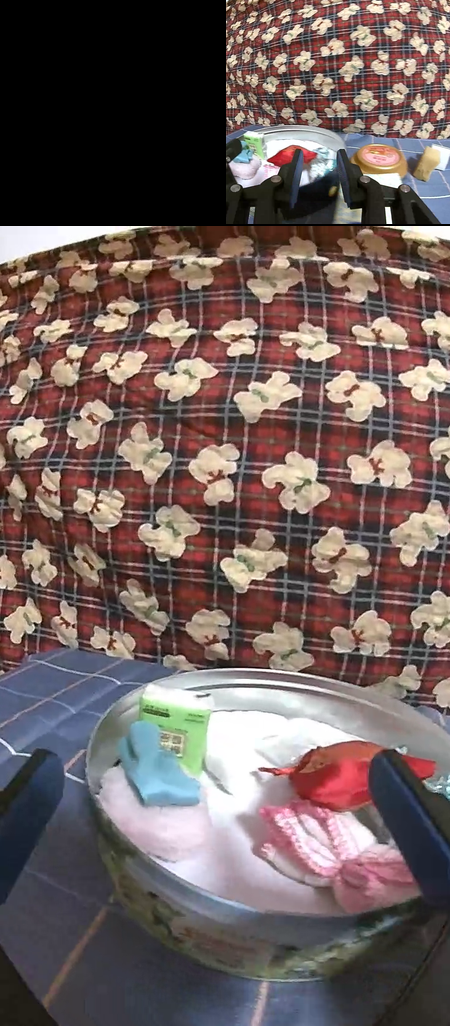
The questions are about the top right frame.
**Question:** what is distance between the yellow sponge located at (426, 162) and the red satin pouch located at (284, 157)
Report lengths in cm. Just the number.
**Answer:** 27.2

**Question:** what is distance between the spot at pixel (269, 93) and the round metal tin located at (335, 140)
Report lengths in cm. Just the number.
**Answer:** 33.4

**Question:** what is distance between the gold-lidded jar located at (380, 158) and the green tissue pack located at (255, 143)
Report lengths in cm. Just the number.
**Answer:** 27.4

